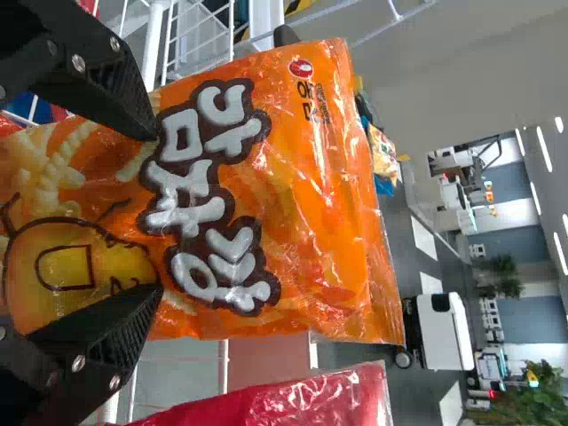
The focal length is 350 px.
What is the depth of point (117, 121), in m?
0.142
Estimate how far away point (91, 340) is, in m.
0.116
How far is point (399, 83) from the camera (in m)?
1.477
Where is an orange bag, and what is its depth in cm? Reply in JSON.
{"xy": [311, 194], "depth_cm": 14.7}
